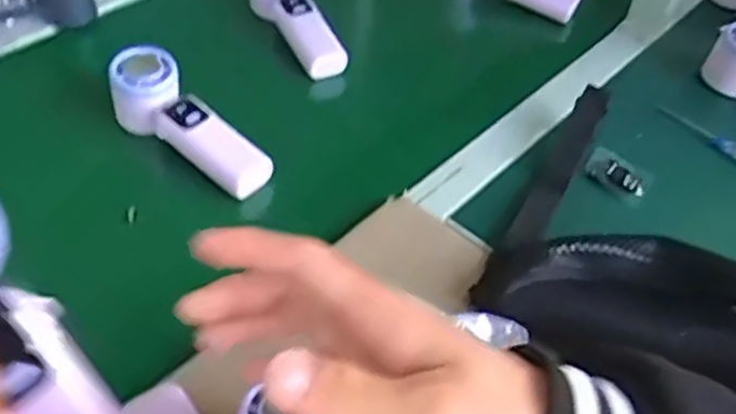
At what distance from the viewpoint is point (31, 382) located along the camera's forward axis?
278 millimetres

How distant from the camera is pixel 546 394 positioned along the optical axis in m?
0.270

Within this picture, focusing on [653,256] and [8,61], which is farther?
[8,61]

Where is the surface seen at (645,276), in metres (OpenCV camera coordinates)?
(0.191, 0.048, 0.513)

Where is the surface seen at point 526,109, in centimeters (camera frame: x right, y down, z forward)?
(15.2, -9.4, 71.1)

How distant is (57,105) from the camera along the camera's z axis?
762 millimetres

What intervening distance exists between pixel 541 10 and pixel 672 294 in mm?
432

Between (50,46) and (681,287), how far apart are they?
0.625 m

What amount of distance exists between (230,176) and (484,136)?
23.4 cm

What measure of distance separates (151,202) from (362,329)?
1.926ft

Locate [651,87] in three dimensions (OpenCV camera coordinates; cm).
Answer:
(28.9, -12.2, 75.2)

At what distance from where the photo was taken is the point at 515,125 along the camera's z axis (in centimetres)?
69.4

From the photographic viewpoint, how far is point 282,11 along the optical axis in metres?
0.745

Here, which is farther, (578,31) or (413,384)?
(578,31)

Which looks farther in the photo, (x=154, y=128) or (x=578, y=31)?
(x=578, y=31)

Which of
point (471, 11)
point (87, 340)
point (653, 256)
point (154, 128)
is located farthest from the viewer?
point (471, 11)

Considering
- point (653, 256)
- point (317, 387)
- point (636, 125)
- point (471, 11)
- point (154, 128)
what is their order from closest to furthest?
point (317, 387) → point (653, 256) → point (154, 128) → point (636, 125) → point (471, 11)

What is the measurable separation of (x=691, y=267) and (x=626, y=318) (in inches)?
2.29

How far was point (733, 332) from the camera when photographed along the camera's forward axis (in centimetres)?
47.3

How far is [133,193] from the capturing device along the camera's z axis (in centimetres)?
80.8

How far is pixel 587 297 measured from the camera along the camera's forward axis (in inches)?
19.72

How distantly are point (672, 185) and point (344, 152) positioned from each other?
36.8 cm

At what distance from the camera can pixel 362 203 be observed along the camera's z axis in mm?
880
